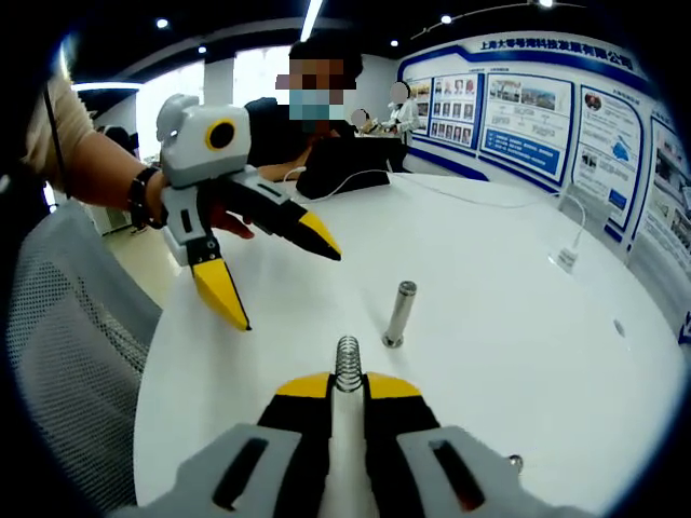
The z-distance from the camera to the spot at [485, 220] is 39.4 centimetres.
The distance separating the pin at [398, 314] and the spot at [485, 220] is roughly 36.5 centimetres.
In camera coordinates, the spot at [362, 287] has a depth of 22.4 centimetres.
From the look of it, the spot at [422, 200] is 45.2 centimetres from the camera.
